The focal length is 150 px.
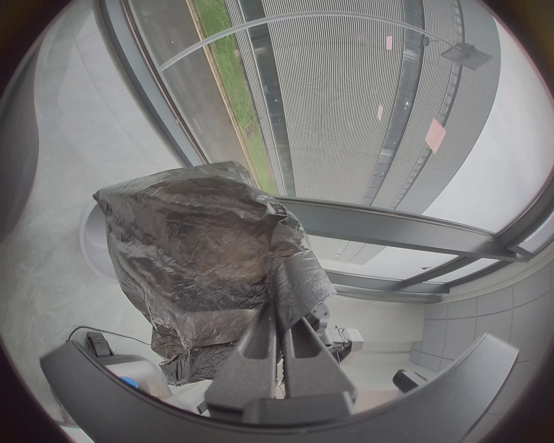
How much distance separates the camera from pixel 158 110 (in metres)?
0.367

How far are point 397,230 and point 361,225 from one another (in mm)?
186

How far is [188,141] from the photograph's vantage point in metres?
0.541

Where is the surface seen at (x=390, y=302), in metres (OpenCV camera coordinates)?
(1.833, 1.303, 1.893)

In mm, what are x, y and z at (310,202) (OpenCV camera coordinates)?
(174, -102, 763)

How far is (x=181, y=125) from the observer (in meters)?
0.477

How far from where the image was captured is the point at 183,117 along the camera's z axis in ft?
1.540

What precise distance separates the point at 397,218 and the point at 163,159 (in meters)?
1.084

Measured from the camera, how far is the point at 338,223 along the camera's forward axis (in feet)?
2.232

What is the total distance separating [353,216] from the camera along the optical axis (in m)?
0.681

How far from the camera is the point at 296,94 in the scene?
374mm

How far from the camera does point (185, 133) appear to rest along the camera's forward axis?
51.1 cm

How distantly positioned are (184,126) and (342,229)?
2.707 ft

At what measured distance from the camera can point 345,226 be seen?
0.666m

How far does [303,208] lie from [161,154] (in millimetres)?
691

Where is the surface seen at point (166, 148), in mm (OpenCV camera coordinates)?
(-450, -300, 489)
